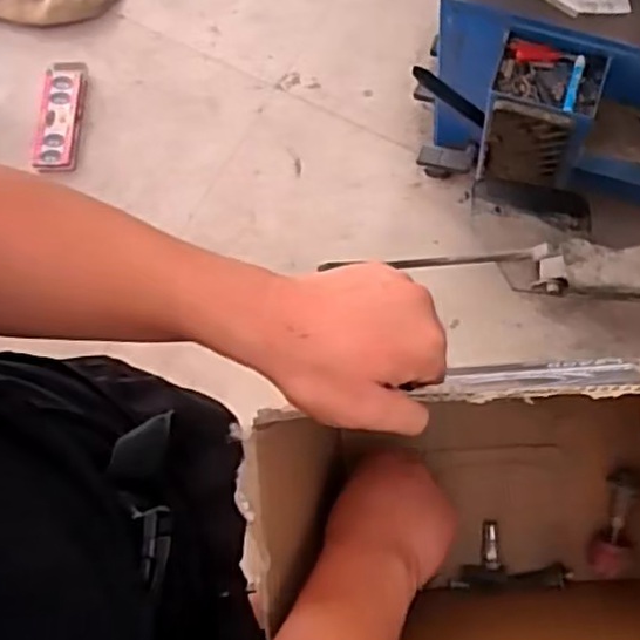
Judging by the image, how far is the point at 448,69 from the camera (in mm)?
1112

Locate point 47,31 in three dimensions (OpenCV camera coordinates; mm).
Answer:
(-537, -593, 1593)

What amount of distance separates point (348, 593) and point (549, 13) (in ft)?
2.770

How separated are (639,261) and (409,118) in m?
0.624

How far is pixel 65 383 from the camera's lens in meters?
0.570

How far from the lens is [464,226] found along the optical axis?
1418mm

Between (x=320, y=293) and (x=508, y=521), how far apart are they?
297 millimetres

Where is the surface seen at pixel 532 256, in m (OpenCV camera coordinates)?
(0.334, -0.101, 1.124)

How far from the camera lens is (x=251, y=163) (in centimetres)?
151.4

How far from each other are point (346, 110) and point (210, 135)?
0.278m

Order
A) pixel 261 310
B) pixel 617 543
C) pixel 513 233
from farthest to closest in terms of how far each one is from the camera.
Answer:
1. pixel 513 233
2. pixel 617 543
3. pixel 261 310

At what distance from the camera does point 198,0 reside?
1.568 metres

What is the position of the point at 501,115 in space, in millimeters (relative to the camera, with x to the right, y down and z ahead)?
(264, -295, 1034)

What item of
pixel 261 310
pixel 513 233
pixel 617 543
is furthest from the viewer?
pixel 513 233

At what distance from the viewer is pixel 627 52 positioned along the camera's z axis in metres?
0.985

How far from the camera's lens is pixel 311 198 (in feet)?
4.885

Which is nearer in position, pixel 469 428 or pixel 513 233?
pixel 469 428

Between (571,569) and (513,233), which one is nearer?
(571,569)

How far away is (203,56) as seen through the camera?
154.2 cm

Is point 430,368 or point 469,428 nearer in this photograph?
point 430,368

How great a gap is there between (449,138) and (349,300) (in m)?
1.027

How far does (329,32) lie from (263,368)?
1258 millimetres

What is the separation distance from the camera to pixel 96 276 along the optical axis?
1.352 feet
